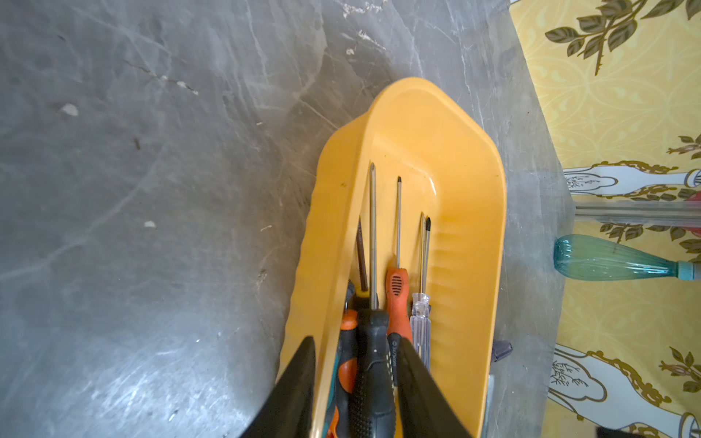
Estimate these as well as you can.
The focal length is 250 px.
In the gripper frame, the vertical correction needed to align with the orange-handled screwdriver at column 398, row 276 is 5.0 cm down.
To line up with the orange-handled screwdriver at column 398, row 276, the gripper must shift right.
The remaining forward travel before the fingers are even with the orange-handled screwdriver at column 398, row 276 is 10.0 cm.
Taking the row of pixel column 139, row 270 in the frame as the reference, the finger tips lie below it.
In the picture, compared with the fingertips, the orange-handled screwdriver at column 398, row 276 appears higher.
